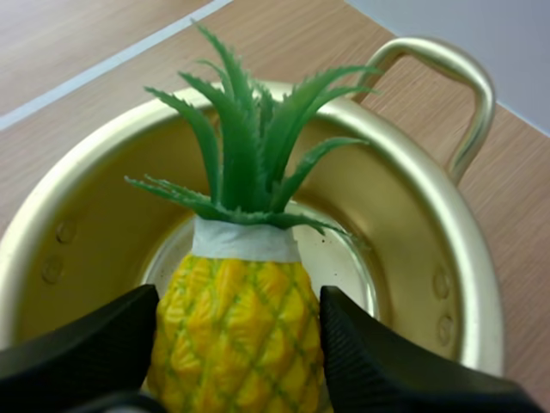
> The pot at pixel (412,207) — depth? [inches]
4.7 inches
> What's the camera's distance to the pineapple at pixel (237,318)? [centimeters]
9.0 centimeters
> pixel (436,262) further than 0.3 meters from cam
no
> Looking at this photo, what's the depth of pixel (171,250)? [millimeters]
181 millimeters
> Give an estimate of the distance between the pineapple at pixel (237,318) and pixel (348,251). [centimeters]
10.1 centimeters
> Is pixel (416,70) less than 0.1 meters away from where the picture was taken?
no
